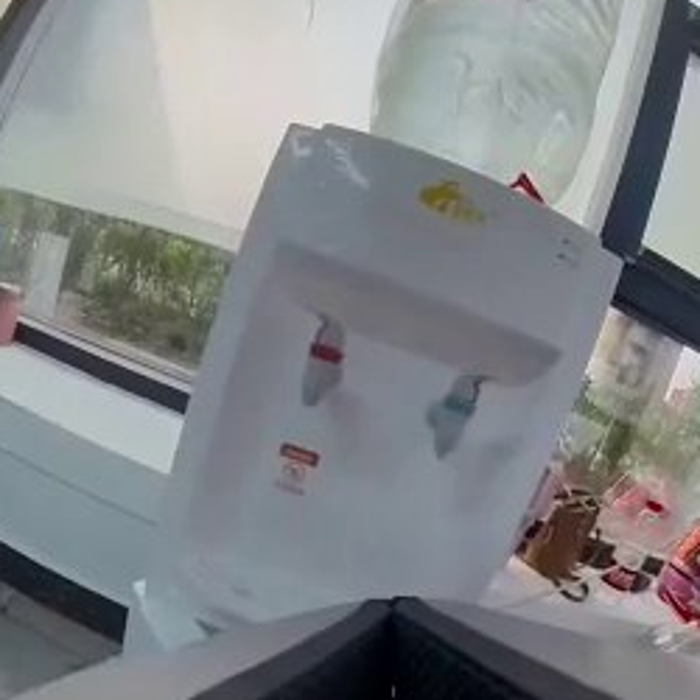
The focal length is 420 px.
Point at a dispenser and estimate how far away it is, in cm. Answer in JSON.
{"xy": [393, 390], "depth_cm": 33.5}
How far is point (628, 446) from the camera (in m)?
1.143
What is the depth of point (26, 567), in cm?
63.2
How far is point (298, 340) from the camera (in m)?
0.320
